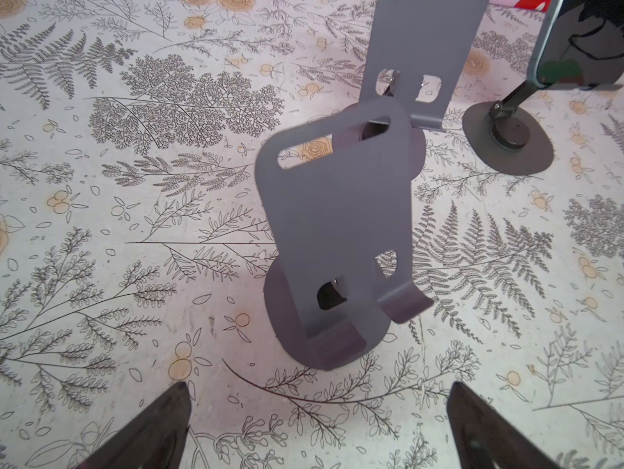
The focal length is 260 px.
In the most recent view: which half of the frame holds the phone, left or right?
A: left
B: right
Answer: B
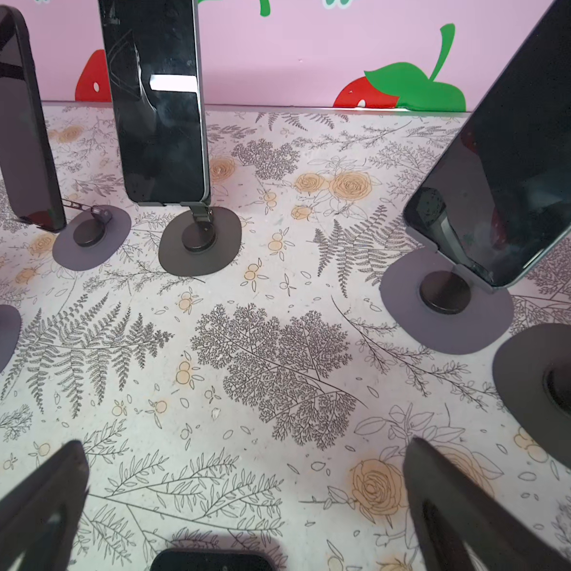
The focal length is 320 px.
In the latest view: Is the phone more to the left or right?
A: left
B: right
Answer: A
